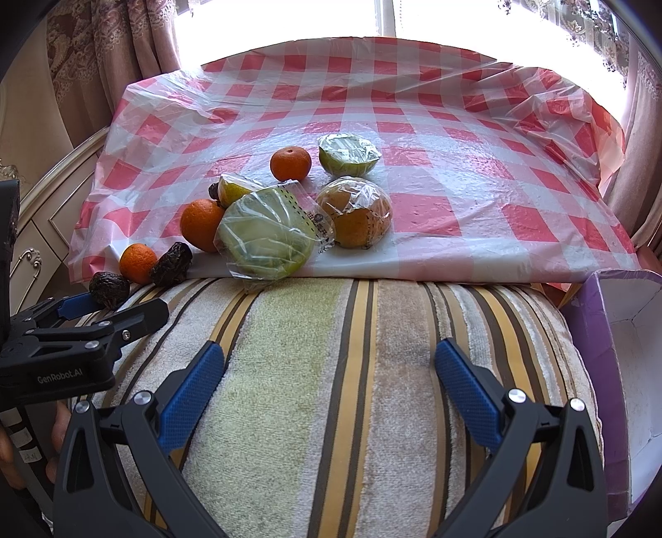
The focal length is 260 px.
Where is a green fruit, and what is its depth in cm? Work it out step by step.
Position in the image: (265, 230)
Edge pixels: (233, 260), (301, 209)
Size in pixels = √((301 − 233)² + (260 − 209)²) = 85 px
Physical size ≈ 5.4 cm
Depth = focal length × physical size ÷ size in pixels = 260 × 5.4 ÷ 85 = 16.5 cm
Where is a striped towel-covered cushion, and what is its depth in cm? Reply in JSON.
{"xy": [329, 428], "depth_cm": 8.1}
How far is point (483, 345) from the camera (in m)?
0.111
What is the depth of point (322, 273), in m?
0.169
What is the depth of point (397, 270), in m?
0.167
